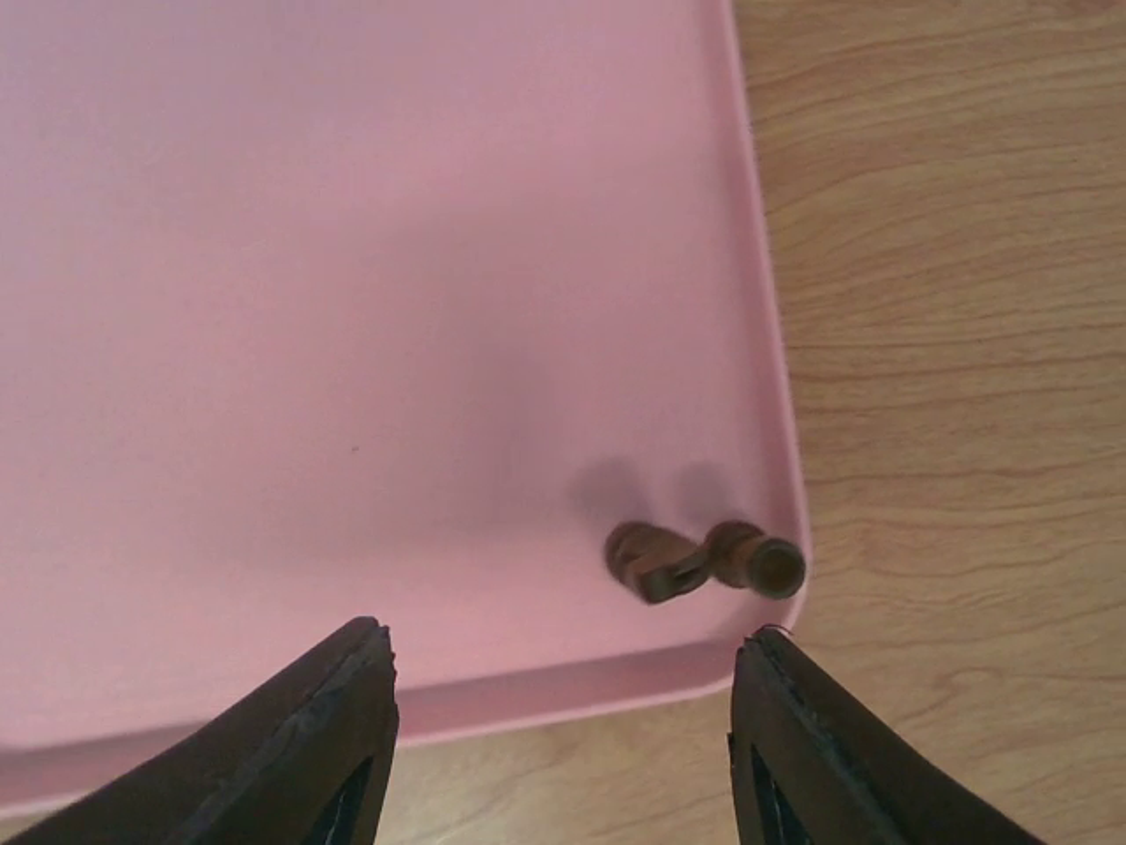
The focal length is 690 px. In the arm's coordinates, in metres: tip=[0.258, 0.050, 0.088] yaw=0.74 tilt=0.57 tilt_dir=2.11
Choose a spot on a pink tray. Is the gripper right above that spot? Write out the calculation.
Pink tray: at (389, 300)
Spot straight below the gripper: (533, 589)
Error right in the picture ≈ -0.038 m
Error up in the picture ≈ 0.071 m
Picture right, in the arm's axes = (cos(yaw), sin(yaw)) = (cos(0.74), sin(0.74)) = (0.738, 0.674)
Picture up, in the arm's axes = (-sin(yaw), cos(yaw)) = (-0.674, 0.738)
Move = error right · picture right + error up · picture up = -0.038 · (0.738, 0.674) + 0.071 · (-0.674, 0.738) = (-0.076, 0.027) m
Goal = tip + move = (0.258, 0.050) + (-0.076, 0.027) = (0.182, 0.077) m
Length of the move = √((-0.076)² + 0.027²) = 0.081 m
Lined up (within 0.02 m)? 0.081 ≥ 0.02, so no
